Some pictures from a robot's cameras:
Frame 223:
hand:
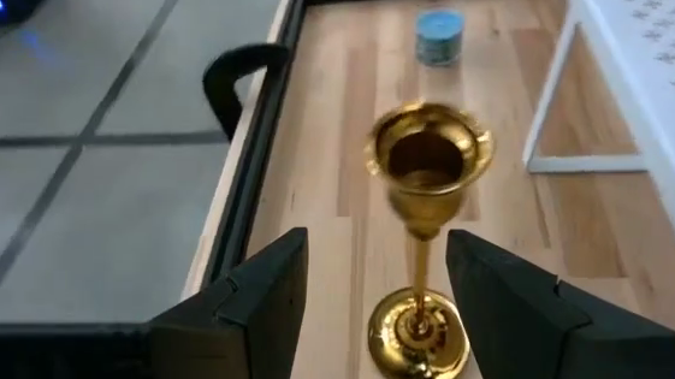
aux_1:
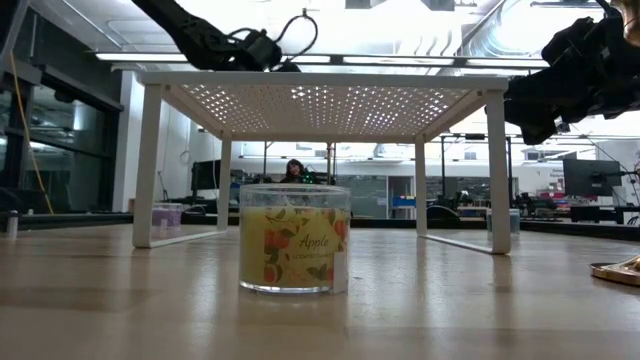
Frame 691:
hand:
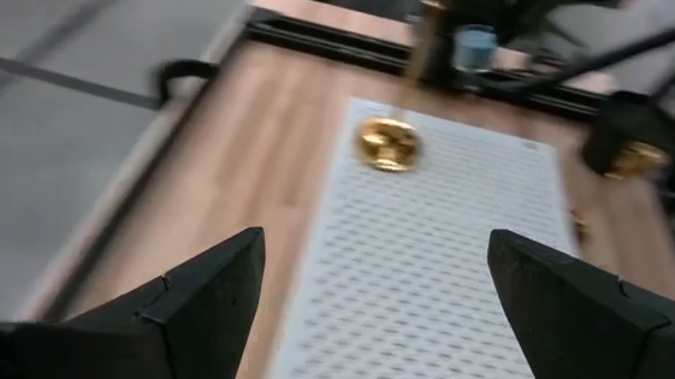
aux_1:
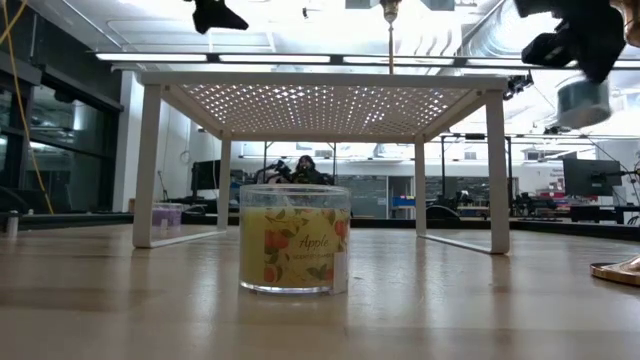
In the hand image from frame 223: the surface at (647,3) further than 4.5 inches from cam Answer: yes
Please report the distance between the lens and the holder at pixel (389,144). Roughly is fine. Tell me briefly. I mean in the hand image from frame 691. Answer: Somewhere near 15 inches.
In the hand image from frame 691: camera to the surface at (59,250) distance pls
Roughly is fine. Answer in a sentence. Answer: I'd estimate 51 inches.
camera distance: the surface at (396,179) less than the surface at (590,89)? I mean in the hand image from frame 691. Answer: yes
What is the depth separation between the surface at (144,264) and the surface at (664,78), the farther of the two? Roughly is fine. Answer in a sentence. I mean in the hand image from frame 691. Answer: Depth difference is 7 inches.
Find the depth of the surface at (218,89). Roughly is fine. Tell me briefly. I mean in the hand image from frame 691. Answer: Roughly 25 inches.
